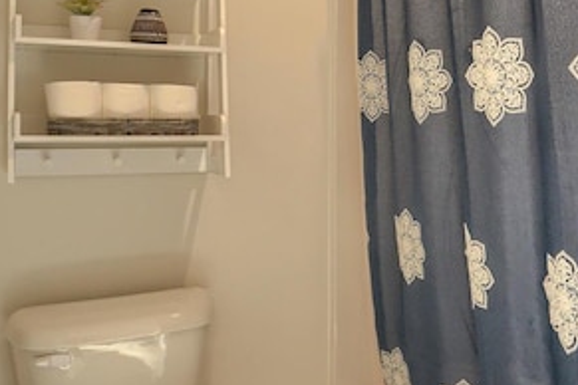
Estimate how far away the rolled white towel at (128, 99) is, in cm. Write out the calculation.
Edges: (101, 102), (149, 102)
Real span ~ 11.7 cm
Apparent span = 149 - 101 = 48 px
Focal length ~ 580 px
Distance = focal length * real span / apparent span = 580 * 11.7 / 48 = 141.4 cm
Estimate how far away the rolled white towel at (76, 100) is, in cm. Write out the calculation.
Edges: (45, 100), (101, 100)
Real span ~ 13.2 cm
Apparent span = 101 - 45 = 56 px
Distance = focal length * real span / apparent span = 580 * 13.2 / 56 = 136.7 cm
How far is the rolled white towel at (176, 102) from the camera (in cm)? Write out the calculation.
Edges: (148, 101), (198, 101)
Real span ~ 12.5 cm
Apparent span = 198 - 148 = 50 px
Distance = focal length * real span / apparent span = 580 * 12.5 / 50 = 145.0 cm
